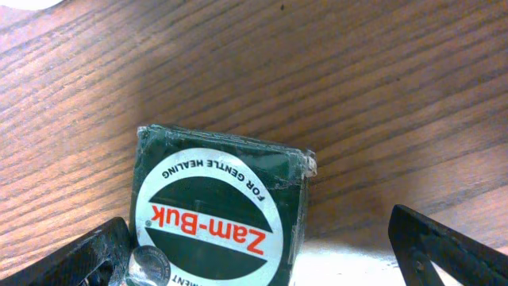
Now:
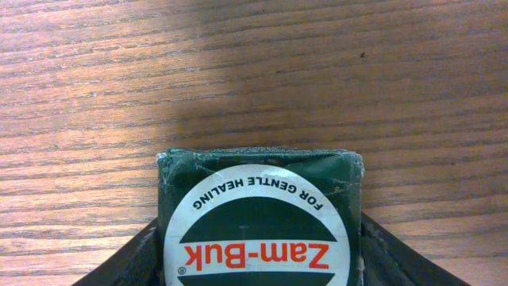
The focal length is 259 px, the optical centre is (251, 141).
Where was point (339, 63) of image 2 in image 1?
[262, 23]
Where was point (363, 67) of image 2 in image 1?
[285, 19]
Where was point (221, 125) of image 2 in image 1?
[180, 112]
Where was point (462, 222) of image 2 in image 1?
[420, 131]
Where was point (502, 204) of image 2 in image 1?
[454, 103]
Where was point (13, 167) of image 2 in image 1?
[40, 196]
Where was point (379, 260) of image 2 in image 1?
on the gripper
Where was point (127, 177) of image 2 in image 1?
[121, 179]
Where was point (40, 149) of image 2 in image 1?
[53, 177]
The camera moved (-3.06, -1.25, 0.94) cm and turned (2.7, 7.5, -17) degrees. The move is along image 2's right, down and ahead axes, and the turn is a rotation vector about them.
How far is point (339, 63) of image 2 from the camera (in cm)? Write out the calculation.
Match in image 1: (262, 23)
Lens distortion: small
Without the rotation = (262, 23) rotated by (-2.7, -7.5, 17) degrees = (260, 41)
Shift in x = 260 - 339 = -79 px
Pixels from centre = 260 - 251 = 9 px
Depth = (focal length · move right - pixels from centre · move ahead) / shift = (259 · (-3.06) - 9 · 0.94) / (-79) = (-792.54 - 8.46) / (-79) = -801 / (-79) = 10.1 cm
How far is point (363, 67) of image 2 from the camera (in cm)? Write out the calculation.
Match in image 1: (285, 19)
Lens distortion: small
Without the rotation = (285, 19) rotated by (-2.7, -7.5, 17) degrees = (282, 45)
Shift in x = 282 - 363 = -81 px
Pixels from centre = 282 - 251 = 31 px
Depth = (focal length · move right - pixels from centre · move ahead) / shift = (259 · (-3.06) - 31 · 0.94) / (-81) = (-792.54 - 29.14) / (-81) = -821.68 / (-81) = 10.1 cm
